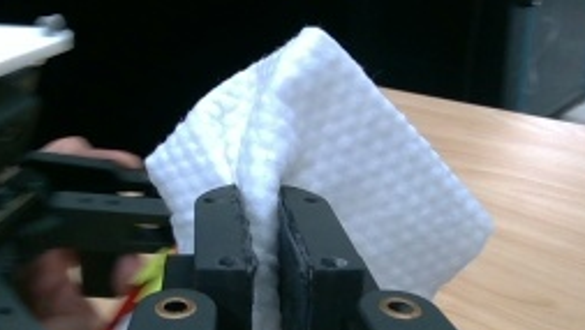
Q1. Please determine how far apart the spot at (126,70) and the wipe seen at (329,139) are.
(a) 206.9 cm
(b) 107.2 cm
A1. b

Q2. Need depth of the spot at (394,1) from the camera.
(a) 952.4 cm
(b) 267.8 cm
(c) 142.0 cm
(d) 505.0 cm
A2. c

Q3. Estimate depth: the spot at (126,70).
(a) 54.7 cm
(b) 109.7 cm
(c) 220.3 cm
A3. b

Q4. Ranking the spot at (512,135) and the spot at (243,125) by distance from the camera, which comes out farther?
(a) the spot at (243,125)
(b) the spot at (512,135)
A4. b

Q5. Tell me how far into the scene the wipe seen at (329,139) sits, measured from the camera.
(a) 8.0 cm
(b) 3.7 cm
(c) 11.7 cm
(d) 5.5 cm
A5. c

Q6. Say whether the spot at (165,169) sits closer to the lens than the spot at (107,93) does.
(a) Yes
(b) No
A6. a

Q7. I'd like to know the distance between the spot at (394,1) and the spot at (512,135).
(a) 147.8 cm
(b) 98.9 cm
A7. b

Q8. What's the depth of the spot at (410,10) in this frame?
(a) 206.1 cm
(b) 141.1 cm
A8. b

